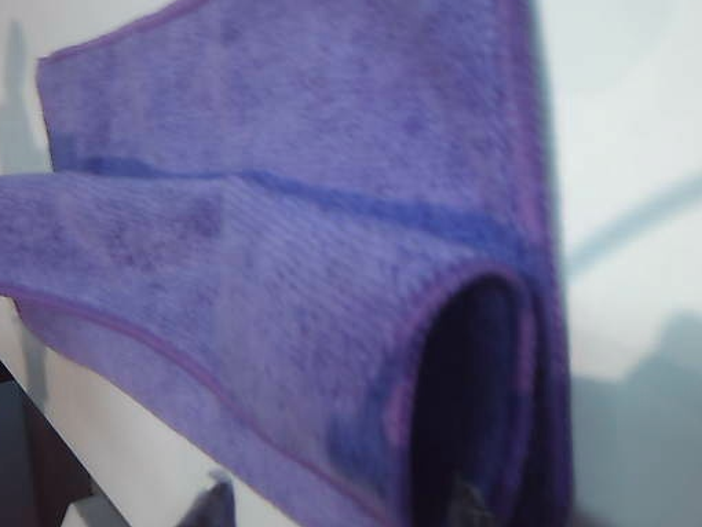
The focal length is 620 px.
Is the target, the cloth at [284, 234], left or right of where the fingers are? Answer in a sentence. With the gripper as reference, the cloth at [284, 234] sits to the left.
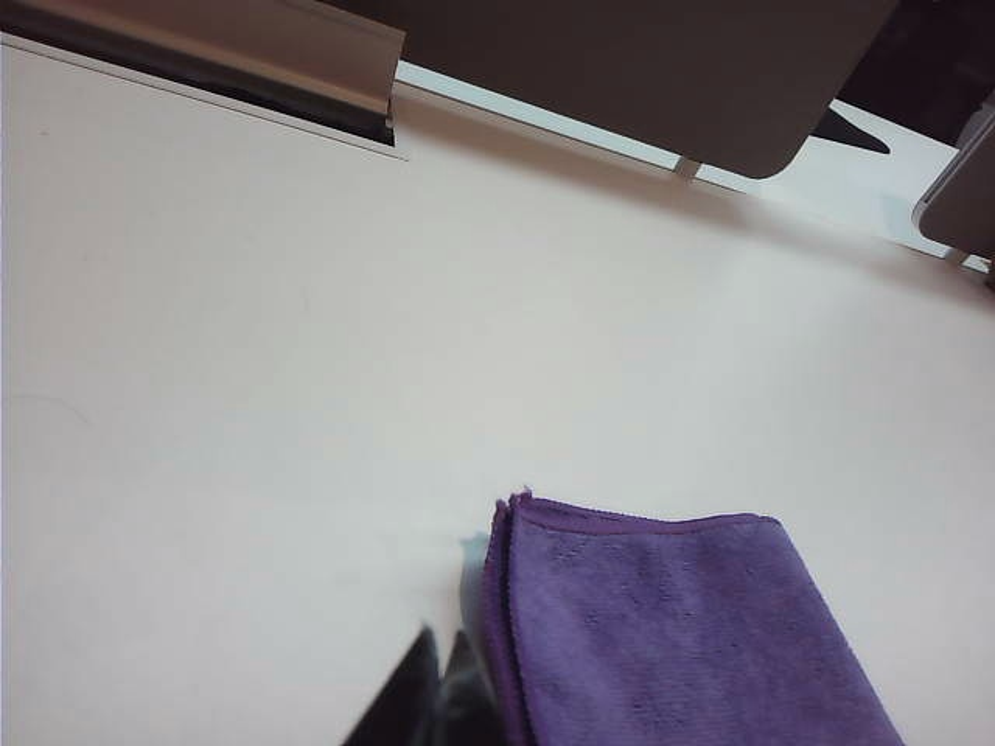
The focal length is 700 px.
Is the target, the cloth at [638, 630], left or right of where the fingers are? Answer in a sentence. With the gripper as reference, the cloth at [638, 630] sits to the right.
